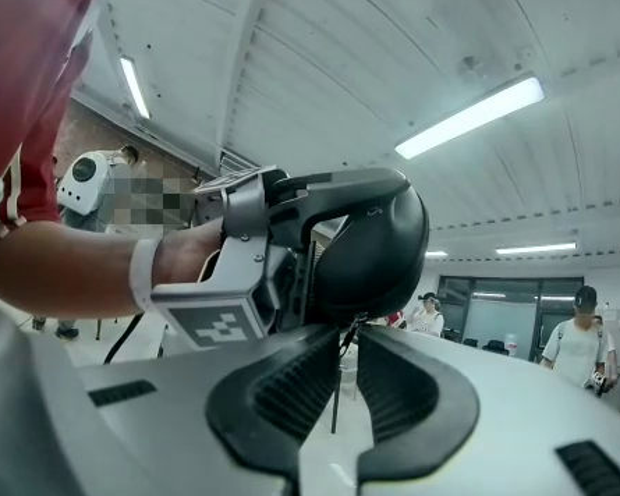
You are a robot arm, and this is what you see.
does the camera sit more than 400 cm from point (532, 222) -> no
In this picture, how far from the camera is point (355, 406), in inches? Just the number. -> 87.1
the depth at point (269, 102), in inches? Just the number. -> 81.9
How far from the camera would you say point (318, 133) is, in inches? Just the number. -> 89.8
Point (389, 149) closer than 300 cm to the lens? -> yes
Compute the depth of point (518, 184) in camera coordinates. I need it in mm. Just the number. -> 1554
